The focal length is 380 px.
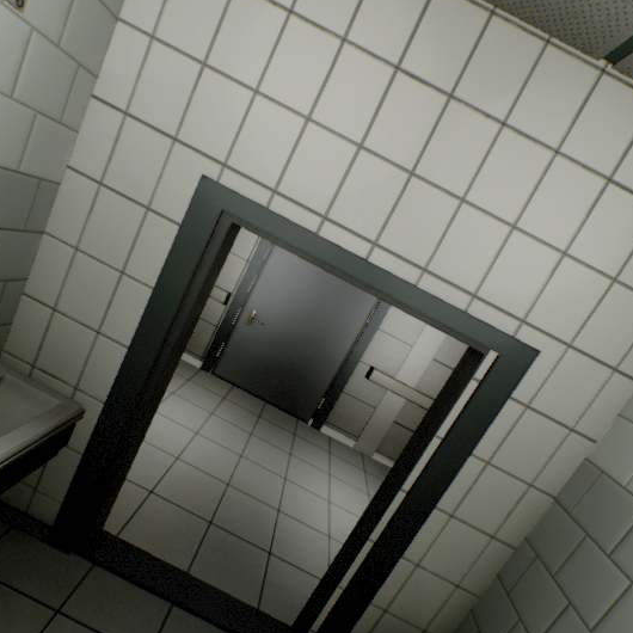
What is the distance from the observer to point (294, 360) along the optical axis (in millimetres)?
5118

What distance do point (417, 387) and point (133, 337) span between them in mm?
4076

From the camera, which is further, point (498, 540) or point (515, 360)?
point (498, 540)

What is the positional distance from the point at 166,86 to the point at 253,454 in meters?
3.29

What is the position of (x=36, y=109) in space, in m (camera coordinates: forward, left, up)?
(1.48, 1.10, 0.81)

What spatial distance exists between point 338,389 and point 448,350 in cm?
152

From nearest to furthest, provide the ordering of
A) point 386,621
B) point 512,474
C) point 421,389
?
point 512,474
point 386,621
point 421,389

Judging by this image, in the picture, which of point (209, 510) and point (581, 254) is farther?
point (209, 510)

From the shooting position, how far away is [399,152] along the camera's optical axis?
1.70m

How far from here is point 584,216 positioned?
1.72 metres

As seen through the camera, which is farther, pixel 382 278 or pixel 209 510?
pixel 209 510

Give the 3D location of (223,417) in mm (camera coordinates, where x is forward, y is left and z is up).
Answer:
(4286, 1070, -1168)

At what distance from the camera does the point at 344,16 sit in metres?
1.64

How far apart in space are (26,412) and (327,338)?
3.72 metres

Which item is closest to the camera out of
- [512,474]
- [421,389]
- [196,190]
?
[196,190]

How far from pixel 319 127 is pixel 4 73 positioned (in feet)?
3.80

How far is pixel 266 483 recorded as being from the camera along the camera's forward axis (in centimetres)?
356

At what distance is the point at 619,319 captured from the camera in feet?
5.81

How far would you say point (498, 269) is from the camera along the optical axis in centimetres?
176

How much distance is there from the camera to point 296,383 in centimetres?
516

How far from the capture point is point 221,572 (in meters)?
2.42

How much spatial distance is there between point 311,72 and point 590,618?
2.44 meters

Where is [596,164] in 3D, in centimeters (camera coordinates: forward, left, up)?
(169, -116, 63)
